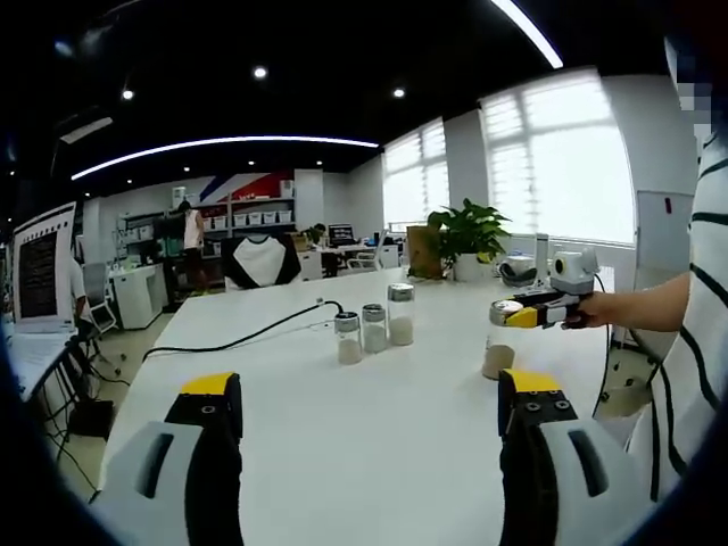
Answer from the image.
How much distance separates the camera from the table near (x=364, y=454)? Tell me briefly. Measured from the camera, the table near (x=364, y=454) is 0.208 meters away.
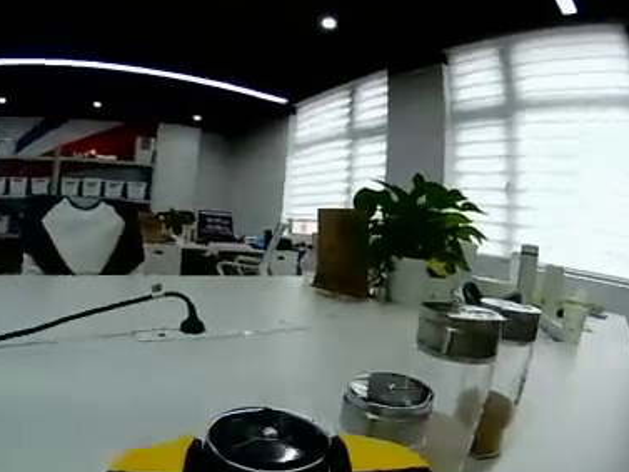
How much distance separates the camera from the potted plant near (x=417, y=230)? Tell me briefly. Measured from the camera, the potted plant near (x=417, y=230) is 0.916 meters away.
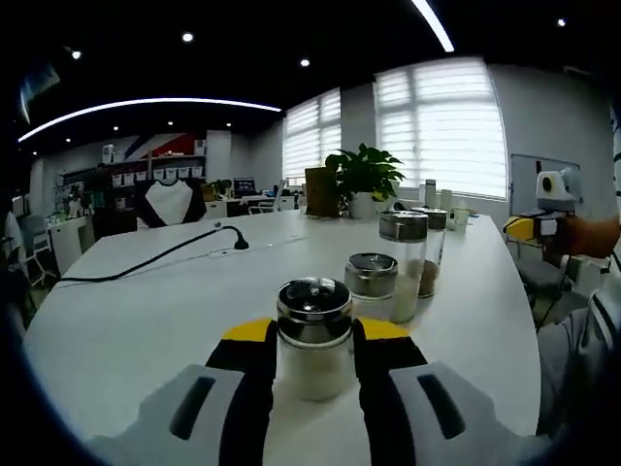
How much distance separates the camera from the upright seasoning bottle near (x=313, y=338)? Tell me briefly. Measured from the camera, the upright seasoning bottle near (x=313, y=338) is 0.096 meters away.
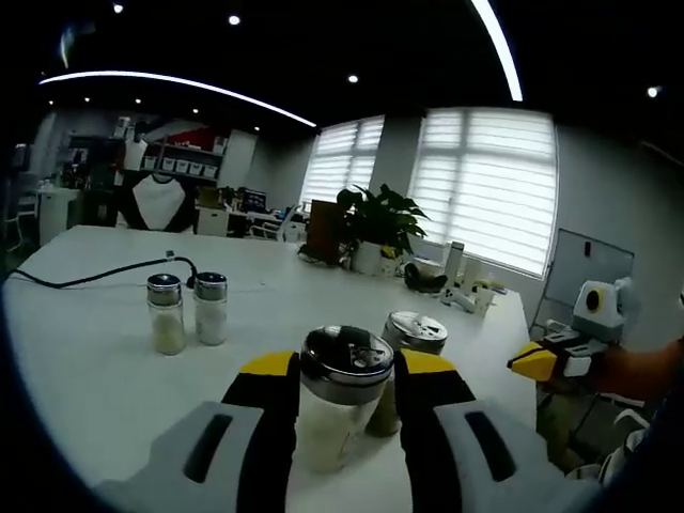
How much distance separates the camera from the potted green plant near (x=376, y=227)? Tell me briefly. Measured from the camera, the potted green plant near (x=376, y=227) is 0.857 meters away.
